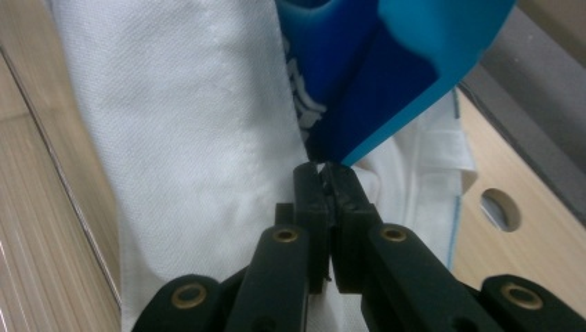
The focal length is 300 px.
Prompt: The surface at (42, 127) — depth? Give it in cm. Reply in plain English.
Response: It's about 25.7 cm away.

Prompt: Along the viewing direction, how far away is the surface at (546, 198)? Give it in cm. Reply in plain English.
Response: Roughly 33.4 cm from the viewpoint.

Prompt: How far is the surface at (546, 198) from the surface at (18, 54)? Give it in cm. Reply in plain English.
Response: 56.9 cm

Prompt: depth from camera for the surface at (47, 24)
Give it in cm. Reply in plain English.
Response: The depth is 31.2 cm.

